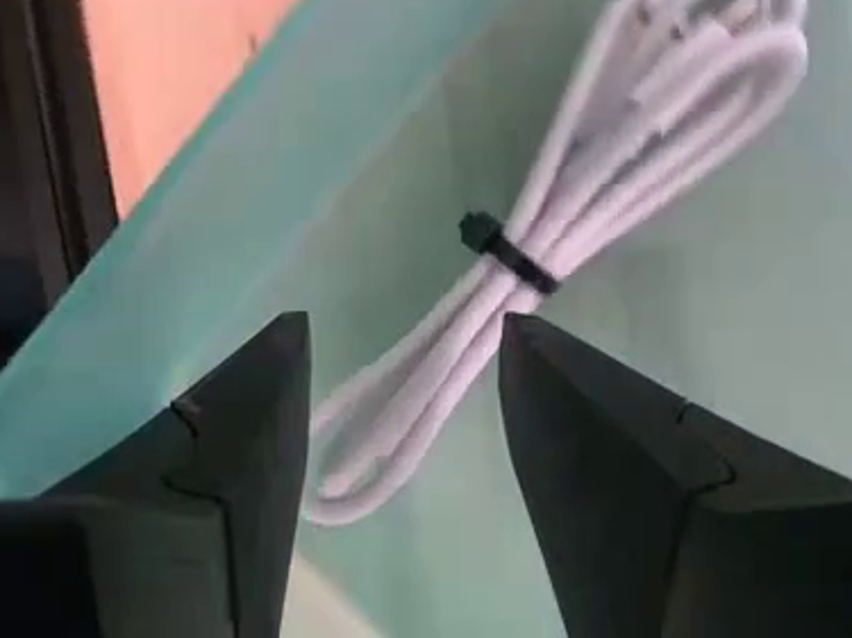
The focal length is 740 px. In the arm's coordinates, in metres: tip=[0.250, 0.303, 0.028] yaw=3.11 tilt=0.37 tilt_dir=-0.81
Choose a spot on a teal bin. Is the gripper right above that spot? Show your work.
Teal bin: at (844, 296)
Spot straight below the gripper: (439, 319)
Offset right in the image ≈ 0.069 m
Offset up in the image ≈ 0.003 m
Image right, in the arm's axes = (cos(yaw), sin(yaw)) = (cos(3.11), sin(3.11)) = (-1.000, 0.032)
Image up, in the arm's axes = (-sin(yaw), cos(yaw)) = (-0.032, -1.000)
Move = offset right × image right + offset up × image up = 0.069 × (-1.000, 0.032) + 0.003 × (-0.032, -1.000) = (-0.069, -0.001) m
Goal = tip + move = (0.250, 0.303) + (-0.069, -0.001) = (0.181, 0.302) m
Distance to move = √((-0.069)² + (-0.001)²) = 0.069 m
Lined up (within 0.02 m)? 0.069 ≥ 0.02, so no
